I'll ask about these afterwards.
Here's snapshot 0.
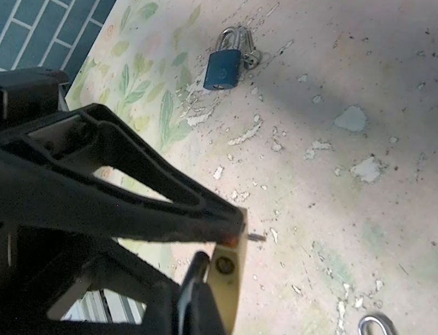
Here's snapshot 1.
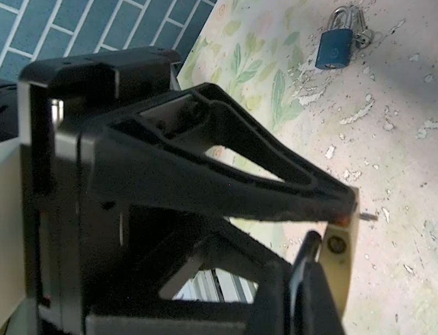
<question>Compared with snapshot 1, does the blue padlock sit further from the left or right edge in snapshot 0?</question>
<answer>right</answer>
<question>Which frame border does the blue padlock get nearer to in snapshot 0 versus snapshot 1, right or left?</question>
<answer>left</answer>
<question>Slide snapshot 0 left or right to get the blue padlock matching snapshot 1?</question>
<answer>right</answer>
